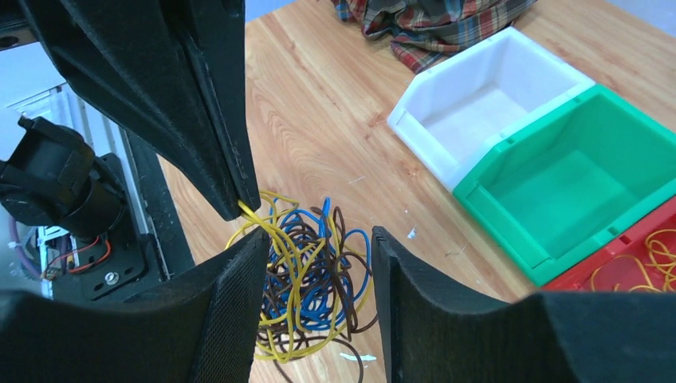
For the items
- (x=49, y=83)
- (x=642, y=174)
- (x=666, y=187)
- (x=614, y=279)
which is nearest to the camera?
(x=666, y=187)

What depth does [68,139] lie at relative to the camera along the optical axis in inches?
12.99

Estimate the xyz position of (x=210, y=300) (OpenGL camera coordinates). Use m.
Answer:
(-0.026, -0.023, -0.072)

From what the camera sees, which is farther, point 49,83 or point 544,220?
point 49,83

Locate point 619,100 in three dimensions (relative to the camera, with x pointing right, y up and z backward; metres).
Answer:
(0.283, 0.088, -0.336)

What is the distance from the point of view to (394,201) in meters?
0.399

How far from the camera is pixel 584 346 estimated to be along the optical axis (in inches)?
1.20

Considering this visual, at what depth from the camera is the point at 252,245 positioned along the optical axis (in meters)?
0.115

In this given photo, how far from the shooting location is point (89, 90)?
0.117 m

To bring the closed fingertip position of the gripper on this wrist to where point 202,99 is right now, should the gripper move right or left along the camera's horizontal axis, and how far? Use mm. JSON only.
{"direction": "left", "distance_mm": 34}

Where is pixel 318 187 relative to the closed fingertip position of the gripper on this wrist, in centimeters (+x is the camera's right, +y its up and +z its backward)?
(-1.4, 2.2, -27.1)

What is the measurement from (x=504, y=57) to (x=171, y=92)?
0.443 metres

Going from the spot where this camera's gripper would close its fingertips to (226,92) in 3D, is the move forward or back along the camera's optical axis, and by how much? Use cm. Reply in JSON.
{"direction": "back", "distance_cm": 4.5}

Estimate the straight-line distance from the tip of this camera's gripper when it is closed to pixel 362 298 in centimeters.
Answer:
21.8

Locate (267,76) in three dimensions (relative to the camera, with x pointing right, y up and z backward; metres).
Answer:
(-0.104, 0.174, -0.529)

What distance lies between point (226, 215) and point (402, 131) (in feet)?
1.015

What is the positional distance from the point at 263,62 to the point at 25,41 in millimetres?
460

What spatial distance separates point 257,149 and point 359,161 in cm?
13.9

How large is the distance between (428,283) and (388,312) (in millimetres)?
12

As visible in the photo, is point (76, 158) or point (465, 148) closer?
point (76, 158)

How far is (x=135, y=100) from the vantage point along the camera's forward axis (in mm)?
111

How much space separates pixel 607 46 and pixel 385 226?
42.0 cm

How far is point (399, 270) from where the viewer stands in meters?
0.093

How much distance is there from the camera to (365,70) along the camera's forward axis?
51.1 cm

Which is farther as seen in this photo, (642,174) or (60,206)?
(642,174)

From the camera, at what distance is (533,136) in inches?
13.29

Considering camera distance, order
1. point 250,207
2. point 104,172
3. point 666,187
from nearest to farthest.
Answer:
point 250,207, point 666,187, point 104,172
